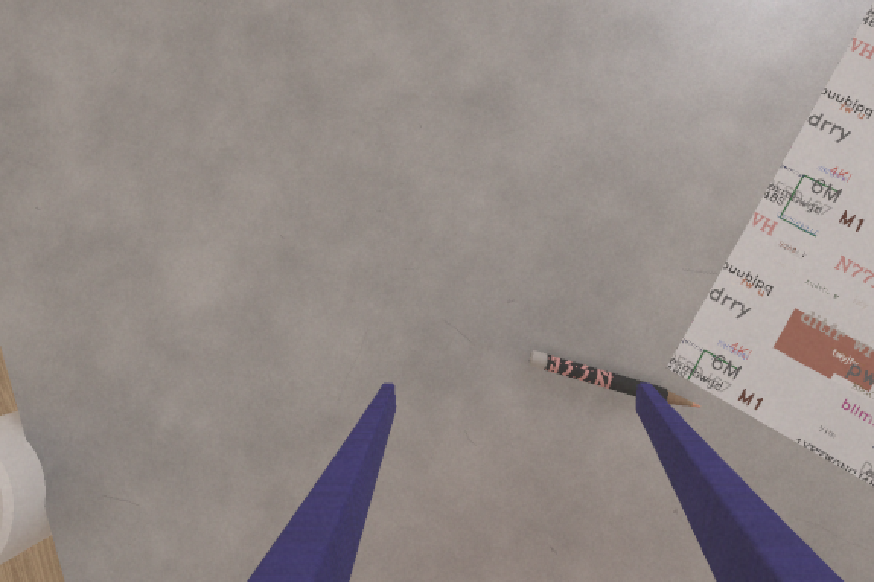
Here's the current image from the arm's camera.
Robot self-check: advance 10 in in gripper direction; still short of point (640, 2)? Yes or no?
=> No.
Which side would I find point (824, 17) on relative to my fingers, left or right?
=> Right.
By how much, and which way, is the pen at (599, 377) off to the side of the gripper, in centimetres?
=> Right by 5 cm.
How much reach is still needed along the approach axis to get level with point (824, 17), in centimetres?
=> 13 cm.
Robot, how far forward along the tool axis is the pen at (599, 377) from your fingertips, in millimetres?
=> 71 mm.
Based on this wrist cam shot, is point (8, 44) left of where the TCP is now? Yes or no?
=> Yes.
